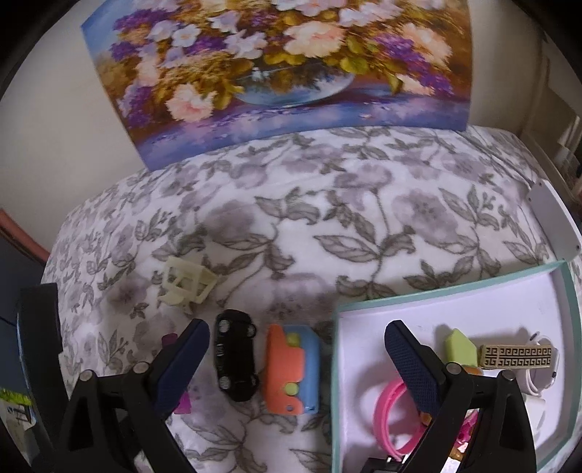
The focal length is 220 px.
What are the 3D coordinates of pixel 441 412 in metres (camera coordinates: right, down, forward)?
(0.044, 0.047, 0.045)

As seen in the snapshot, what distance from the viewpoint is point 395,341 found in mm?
95

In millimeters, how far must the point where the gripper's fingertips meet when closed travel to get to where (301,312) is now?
54

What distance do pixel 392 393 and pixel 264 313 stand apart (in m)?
0.122

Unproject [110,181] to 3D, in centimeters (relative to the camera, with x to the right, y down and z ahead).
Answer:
(-46.3, -18.9, 39.5)

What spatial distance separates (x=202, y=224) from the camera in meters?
0.234

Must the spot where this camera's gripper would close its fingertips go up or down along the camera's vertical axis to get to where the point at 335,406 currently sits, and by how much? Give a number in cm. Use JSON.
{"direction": "down", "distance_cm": 6.2}

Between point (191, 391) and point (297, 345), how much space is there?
0.117 meters

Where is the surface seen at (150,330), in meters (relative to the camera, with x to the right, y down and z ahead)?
(-0.162, 0.083, 0.201)

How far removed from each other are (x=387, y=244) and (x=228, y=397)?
0.652 feet

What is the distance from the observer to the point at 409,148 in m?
0.247

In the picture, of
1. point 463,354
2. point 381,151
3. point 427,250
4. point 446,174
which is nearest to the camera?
point 463,354

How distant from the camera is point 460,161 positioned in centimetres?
22.4

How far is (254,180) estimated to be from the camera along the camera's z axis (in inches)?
10.44

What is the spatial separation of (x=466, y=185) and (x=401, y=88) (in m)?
0.163

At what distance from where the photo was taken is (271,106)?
26.8 centimetres

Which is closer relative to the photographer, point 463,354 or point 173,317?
point 463,354

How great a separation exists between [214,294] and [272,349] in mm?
86

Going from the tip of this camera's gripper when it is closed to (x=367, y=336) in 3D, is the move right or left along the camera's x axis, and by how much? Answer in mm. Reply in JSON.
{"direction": "right", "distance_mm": 56}

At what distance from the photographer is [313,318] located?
7.04 inches

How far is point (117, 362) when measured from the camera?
18.8cm

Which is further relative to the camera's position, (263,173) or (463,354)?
(263,173)

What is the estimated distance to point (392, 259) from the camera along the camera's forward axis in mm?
188

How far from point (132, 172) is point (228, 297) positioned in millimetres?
421

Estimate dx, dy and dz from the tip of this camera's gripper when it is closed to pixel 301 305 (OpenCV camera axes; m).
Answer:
(0.004, 0.005, 0.056)

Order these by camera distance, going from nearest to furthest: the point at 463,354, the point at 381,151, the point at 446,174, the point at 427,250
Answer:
the point at 463,354
the point at 427,250
the point at 446,174
the point at 381,151

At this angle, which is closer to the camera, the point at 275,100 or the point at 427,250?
the point at 427,250
